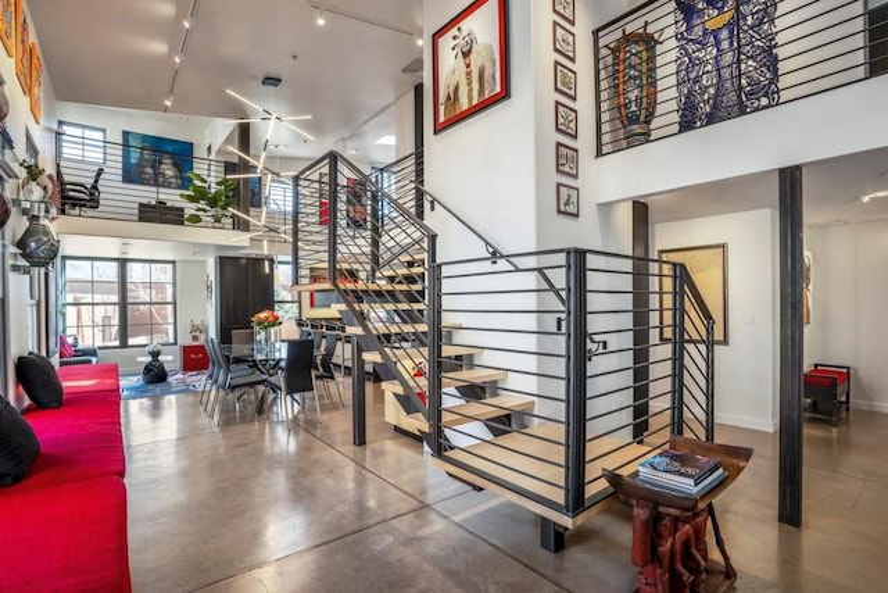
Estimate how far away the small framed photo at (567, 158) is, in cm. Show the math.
Edge pixels: (567, 144), (567, 176)
Actual size ~ 25.5 cm
Apparent size = 176 - 144 = 32 px
Focal length ~ 450 px
Distance from the camera = focal length * actual size / apparent size = 450 * 25.5 / 32 = 358.6 cm
